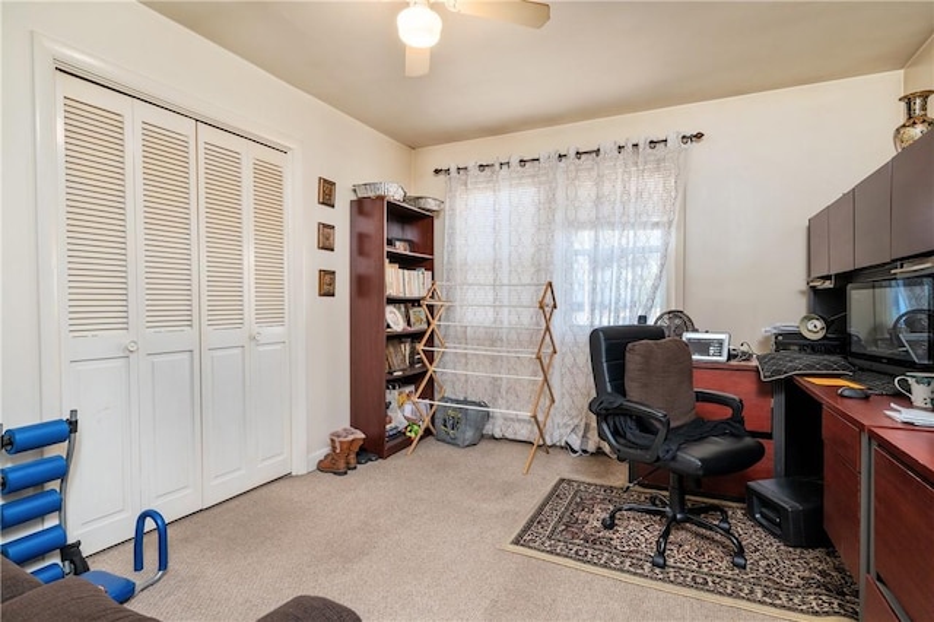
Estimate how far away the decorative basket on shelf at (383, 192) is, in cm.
340.8
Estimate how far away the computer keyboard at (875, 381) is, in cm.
202.9
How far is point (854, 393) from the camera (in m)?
1.82
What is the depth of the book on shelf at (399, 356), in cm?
373.2
